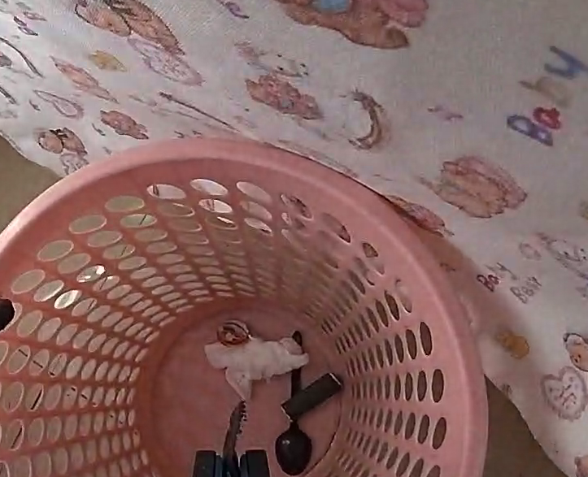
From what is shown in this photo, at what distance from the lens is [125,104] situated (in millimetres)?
220

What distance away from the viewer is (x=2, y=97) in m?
0.270

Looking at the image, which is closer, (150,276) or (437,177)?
(437,177)

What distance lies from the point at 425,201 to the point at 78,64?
5.65 inches

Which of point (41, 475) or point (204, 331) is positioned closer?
point (41, 475)

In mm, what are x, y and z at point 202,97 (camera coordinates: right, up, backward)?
(-30, 50, -168)

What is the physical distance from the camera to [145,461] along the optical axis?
348mm

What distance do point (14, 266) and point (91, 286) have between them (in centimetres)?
6.6

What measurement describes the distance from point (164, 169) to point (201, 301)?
0.188 meters

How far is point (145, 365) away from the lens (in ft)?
1.258

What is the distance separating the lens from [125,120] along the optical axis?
247 mm

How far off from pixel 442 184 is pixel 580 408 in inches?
4.94

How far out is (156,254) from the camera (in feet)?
0.966

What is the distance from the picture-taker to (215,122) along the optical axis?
7.71 inches

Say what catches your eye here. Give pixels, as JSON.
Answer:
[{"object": "wrapper", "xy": [233, 431]}]

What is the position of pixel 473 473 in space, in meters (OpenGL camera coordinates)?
(0.074, -0.088, -0.173)

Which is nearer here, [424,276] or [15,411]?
[424,276]

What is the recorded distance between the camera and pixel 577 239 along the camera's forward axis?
120 millimetres
